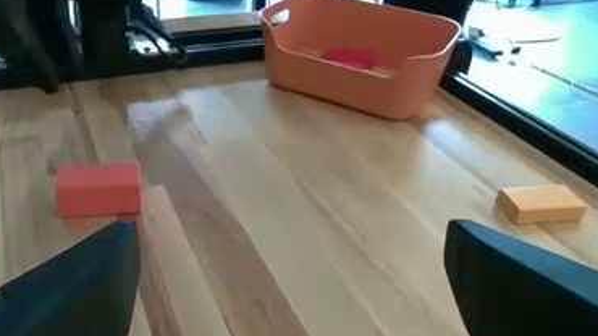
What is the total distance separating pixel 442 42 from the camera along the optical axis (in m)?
0.612

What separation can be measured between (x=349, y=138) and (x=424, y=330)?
0.231 meters

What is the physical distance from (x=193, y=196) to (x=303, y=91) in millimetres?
217

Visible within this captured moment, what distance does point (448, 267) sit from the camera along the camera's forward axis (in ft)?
0.359

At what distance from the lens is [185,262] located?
0.358 meters

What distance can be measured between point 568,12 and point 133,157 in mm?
4415

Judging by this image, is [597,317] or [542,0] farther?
[542,0]

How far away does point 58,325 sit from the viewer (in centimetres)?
6.9

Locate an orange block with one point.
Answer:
(539, 202)

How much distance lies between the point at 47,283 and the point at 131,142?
0.419 metres

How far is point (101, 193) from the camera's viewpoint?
376mm

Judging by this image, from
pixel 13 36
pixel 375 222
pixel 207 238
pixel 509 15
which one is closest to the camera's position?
pixel 13 36

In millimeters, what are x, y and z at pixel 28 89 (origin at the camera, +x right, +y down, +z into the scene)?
(-292, -85, 540)

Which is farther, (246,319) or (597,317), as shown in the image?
(246,319)

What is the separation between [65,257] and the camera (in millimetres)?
84

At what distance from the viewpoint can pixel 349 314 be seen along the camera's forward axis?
0.338 metres

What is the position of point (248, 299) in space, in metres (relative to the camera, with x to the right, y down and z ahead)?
(-0.033, 0.084, 0.338)

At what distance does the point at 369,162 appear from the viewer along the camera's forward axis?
490mm

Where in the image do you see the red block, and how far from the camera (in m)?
[99,191], 0.375 m
